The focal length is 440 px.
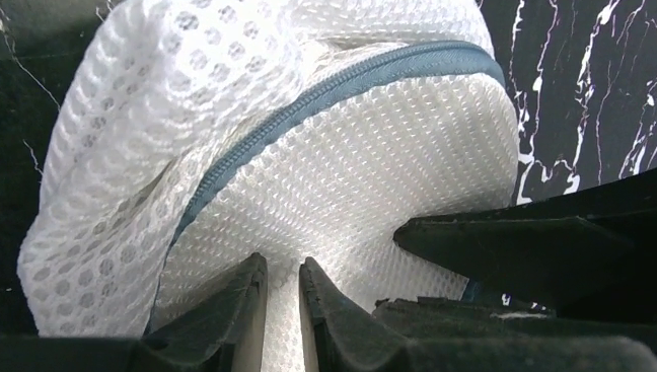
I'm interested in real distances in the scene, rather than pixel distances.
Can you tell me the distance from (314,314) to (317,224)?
0.176 feet

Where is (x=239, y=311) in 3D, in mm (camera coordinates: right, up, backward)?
(-19, -27, -91)

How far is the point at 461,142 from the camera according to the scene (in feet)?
0.483

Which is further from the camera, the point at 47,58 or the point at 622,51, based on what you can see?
the point at 622,51

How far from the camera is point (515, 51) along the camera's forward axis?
20.2cm

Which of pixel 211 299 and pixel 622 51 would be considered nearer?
pixel 211 299

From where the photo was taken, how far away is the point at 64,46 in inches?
3.86

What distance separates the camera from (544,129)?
239mm

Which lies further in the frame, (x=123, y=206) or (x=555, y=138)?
(x=555, y=138)

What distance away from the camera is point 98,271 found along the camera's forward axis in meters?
0.087

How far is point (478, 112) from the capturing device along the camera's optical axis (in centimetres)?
13.8

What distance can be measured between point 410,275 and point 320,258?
0.048 m

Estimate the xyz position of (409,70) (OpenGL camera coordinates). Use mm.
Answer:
(19, 28, -112)

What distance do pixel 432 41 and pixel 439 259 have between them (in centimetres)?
9.1

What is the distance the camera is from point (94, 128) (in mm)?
85

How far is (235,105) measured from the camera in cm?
8.8

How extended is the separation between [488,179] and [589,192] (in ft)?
0.107

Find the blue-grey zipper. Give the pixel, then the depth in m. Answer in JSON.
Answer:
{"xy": [321, 91], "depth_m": 0.102}
